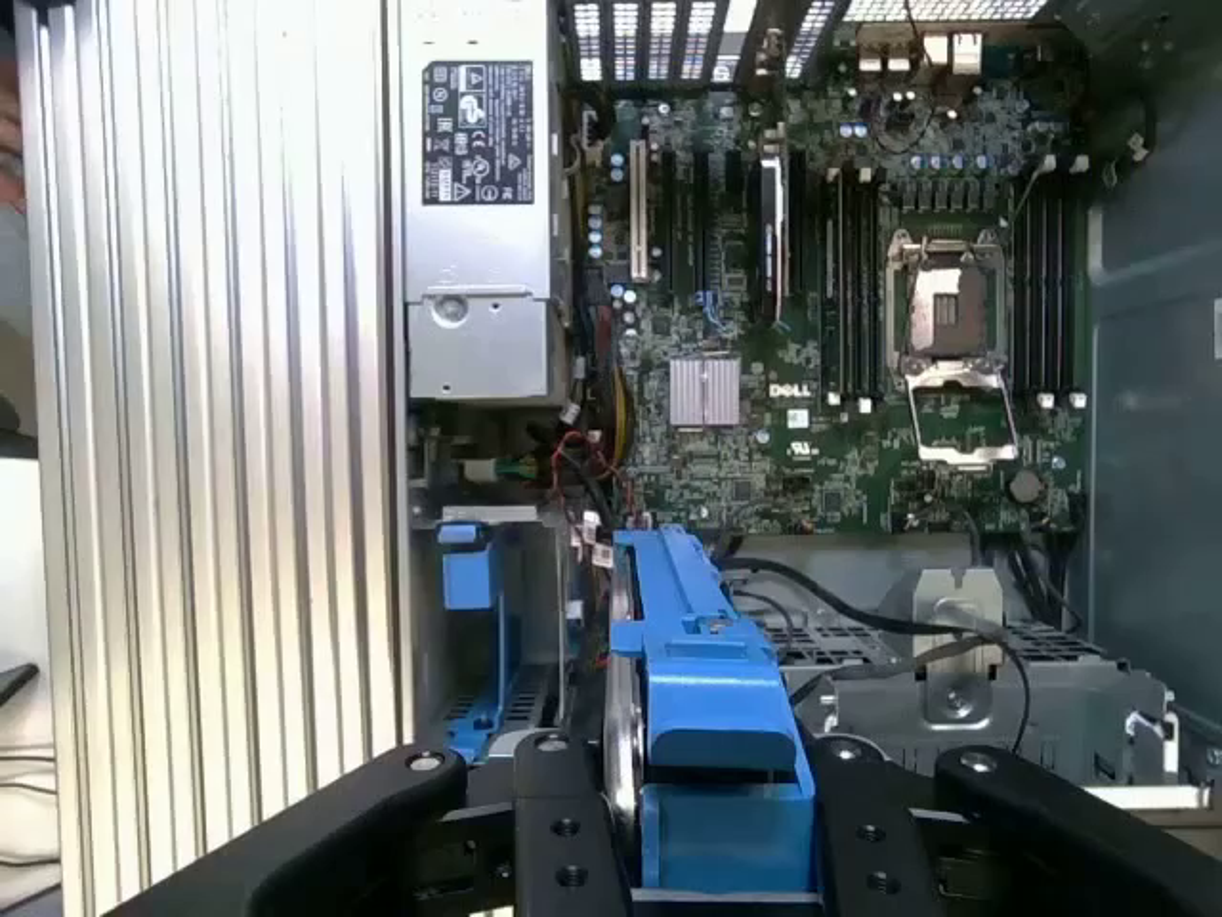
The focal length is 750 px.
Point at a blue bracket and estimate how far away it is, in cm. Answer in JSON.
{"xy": [732, 830], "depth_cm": 8.9}
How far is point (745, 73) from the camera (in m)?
0.460
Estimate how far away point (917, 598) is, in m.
0.405
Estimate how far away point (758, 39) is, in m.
0.419
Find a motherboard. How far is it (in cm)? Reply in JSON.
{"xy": [778, 243], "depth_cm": 40.8}
